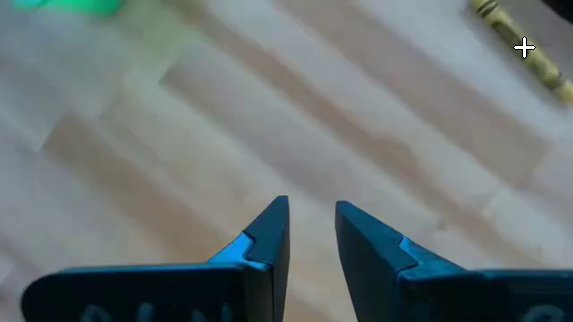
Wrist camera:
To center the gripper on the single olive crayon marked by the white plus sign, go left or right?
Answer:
right
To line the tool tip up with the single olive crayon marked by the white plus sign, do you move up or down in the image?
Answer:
up
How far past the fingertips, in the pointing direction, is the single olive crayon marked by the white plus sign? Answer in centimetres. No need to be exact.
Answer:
~9 cm
